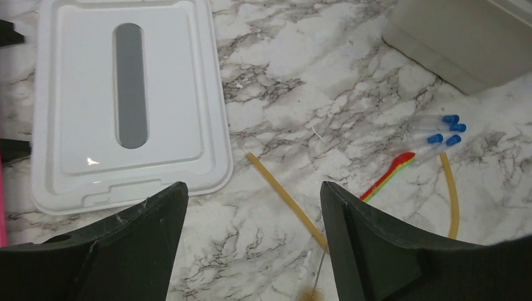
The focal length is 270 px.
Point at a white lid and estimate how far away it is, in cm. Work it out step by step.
Position in the image: (132, 131)
Endpoints: (35, 107), (224, 107)
Apparent size = 224 - 35 = 189 px
True size ≈ 21.2 cm
Distance from the camera = focal length × true size / apparent size = 270 × 21.2 / 189 = 30.3 cm
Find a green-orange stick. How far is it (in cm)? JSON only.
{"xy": [403, 159], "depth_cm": 35.5}
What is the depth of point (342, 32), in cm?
40.8
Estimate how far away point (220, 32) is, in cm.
38.1
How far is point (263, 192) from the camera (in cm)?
32.6
